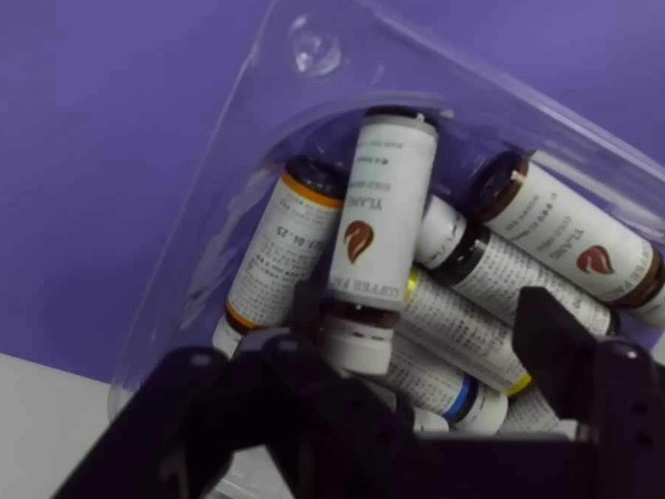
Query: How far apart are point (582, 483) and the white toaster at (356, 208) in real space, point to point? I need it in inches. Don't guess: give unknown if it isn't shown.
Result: unknown
